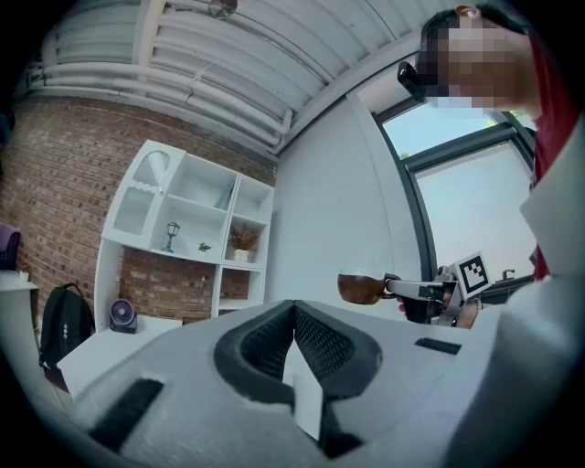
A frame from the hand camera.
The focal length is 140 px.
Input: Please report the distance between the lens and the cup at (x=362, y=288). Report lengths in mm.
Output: around 257mm
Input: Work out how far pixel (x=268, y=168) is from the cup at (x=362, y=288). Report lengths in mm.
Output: around 1674mm
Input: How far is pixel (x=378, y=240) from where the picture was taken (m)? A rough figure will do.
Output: around 0.58m
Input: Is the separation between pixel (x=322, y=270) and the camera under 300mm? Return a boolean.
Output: false
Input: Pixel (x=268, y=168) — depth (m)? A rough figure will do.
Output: around 1.59m
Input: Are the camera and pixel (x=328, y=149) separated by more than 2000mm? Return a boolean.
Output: false
